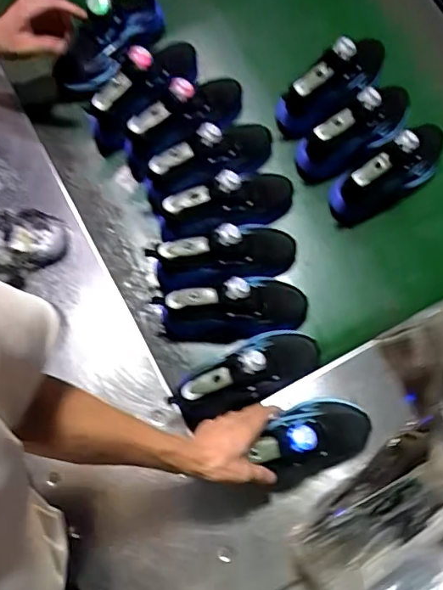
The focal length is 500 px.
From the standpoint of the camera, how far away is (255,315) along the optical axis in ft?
2.445

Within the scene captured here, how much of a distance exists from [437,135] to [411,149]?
0.092 m

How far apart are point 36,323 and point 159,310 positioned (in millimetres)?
452

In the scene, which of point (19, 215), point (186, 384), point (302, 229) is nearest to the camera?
point (186, 384)

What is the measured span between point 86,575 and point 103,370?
28.9 cm

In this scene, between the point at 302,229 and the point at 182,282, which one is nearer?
the point at 182,282

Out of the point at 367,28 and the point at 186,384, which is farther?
the point at 367,28

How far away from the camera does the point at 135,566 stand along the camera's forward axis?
69.6 cm

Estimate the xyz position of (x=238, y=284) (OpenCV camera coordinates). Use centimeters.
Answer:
(2.5, -1.4, 71.3)

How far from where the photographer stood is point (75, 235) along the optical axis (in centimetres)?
82.7

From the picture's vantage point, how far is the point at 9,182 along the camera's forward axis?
2.779 ft

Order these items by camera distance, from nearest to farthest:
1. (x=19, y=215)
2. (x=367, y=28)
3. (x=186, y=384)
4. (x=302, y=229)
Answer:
(x=186, y=384)
(x=19, y=215)
(x=302, y=229)
(x=367, y=28)

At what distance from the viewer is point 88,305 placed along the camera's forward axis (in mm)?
807

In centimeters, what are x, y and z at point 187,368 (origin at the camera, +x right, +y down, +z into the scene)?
(-5.5, 11.7, 79.2)

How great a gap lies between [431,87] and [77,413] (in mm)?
961

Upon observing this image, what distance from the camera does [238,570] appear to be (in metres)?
0.695

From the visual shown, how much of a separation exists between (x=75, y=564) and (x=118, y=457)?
11.11 inches

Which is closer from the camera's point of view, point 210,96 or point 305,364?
point 305,364

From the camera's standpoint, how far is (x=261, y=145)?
2.795 feet

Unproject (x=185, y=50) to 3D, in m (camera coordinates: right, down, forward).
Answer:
(-0.064, -0.436, 0.905)

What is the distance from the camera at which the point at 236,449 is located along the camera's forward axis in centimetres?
60.1

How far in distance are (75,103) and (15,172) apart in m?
0.181

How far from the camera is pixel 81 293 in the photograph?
812 millimetres
